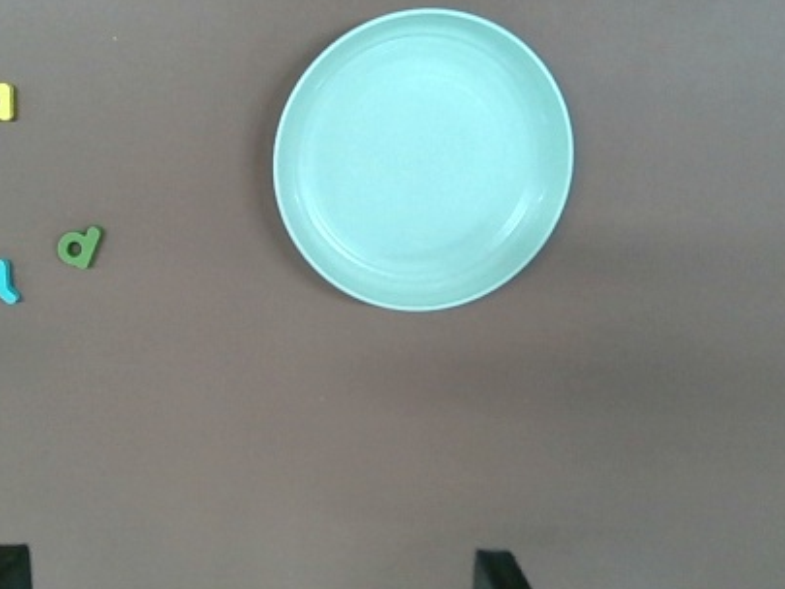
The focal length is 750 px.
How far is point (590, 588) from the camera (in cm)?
62.8
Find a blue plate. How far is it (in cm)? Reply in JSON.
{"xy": [423, 146], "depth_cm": 51.2}
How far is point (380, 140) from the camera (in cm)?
50.9
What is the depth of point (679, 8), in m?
0.492
